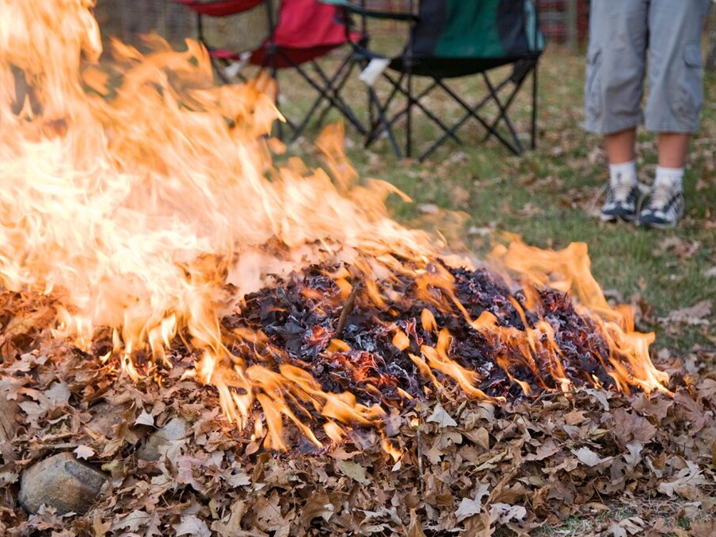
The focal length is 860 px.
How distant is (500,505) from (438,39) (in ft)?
15.9

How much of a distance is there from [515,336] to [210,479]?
1.10 m

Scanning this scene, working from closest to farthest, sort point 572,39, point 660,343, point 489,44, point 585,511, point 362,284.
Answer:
point 585,511
point 362,284
point 660,343
point 489,44
point 572,39

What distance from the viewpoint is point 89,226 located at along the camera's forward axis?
3.15 metres

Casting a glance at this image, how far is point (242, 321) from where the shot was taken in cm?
295

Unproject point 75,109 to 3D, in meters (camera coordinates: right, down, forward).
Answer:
(-1.10, -0.62, 3.33)

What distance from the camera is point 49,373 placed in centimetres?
290

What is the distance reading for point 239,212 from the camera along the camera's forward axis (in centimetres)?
330

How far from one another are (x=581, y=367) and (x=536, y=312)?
0.28 metres

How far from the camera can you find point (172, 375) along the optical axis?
286 cm

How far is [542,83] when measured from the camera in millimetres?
10236

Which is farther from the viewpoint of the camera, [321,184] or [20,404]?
[321,184]

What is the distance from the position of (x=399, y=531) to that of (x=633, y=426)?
841 mm

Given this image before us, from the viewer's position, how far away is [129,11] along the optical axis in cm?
1555

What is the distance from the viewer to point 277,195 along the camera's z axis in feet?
10.8

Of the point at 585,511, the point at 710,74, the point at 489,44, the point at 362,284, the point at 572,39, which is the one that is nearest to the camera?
the point at 585,511

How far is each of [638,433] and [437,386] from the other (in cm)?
64

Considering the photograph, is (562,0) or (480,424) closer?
(480,424)

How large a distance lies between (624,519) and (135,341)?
166cm

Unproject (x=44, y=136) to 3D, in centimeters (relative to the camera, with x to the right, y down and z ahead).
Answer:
(-123, -52, 338)

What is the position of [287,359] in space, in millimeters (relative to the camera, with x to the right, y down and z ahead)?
(-230, 299, 2812)

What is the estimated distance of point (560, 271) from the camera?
3552 millimetres
